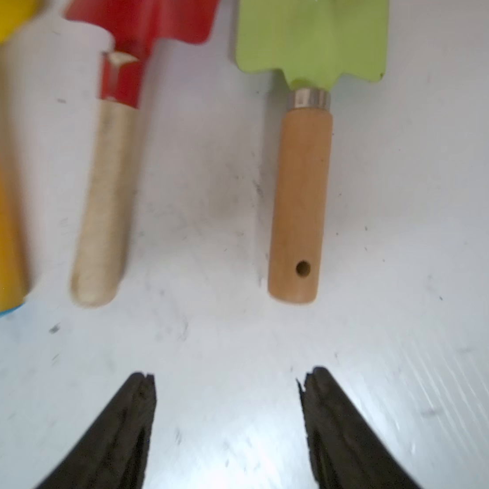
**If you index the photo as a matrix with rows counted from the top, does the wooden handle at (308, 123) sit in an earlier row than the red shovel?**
no

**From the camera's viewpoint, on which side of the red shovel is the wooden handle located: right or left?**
right

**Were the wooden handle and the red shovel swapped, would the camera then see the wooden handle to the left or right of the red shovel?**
left

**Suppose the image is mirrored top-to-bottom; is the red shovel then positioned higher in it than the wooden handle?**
no

